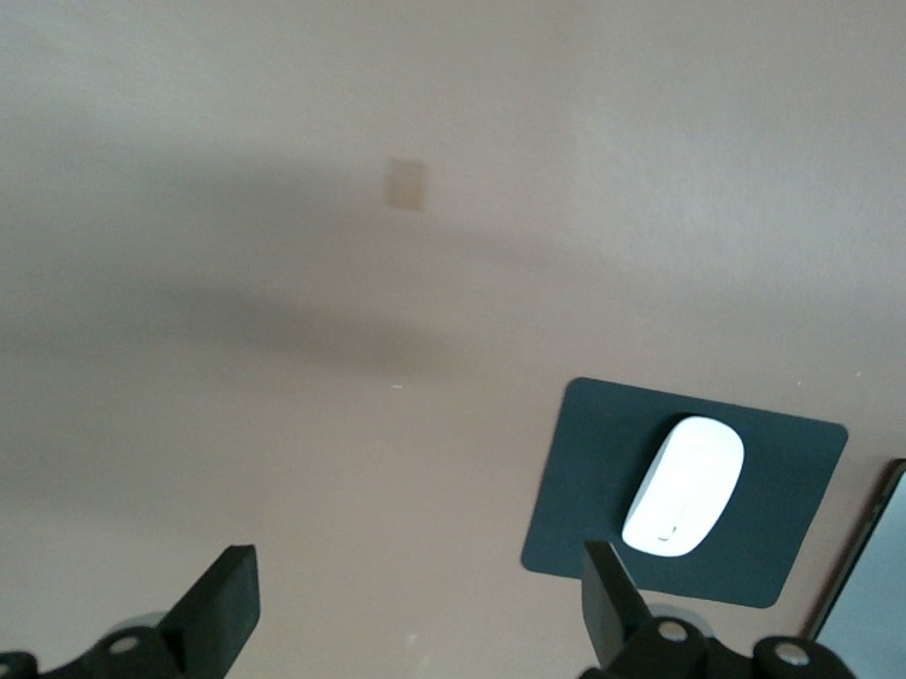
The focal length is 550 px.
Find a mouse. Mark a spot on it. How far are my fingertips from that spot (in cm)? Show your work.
Where the fingertips would meet: at (422, 552), depth ≈ 16.4 cm
Mouse: at (687, 485), depth ≈ 37.5 cm
Forward = object depth - fingertip depth = 37.5 - 16.4 = 21.1 cm
Right of the fingertips ≈ 16.8 cm
Down from the fingertips ≈ 3.4 cm
Total distance = sqrt(forward^2 + right^2 + down^2) = sqrt(21.1^2 + 16.8^2 + 3.4^2) = 27.2 cm
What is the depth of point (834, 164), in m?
0.332
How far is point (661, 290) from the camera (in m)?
0.357
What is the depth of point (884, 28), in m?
0.310
